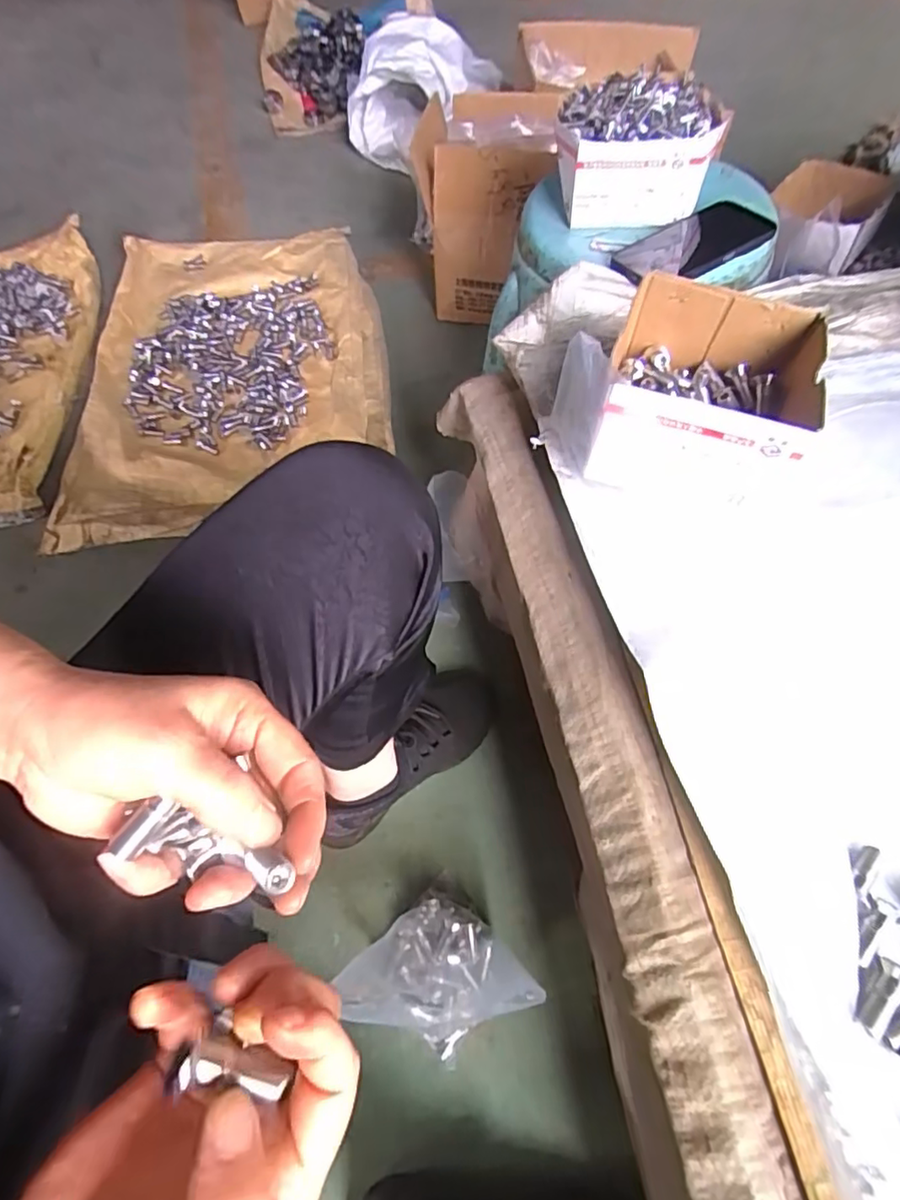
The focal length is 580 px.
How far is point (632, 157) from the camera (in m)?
0.557
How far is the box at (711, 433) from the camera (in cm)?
41.7
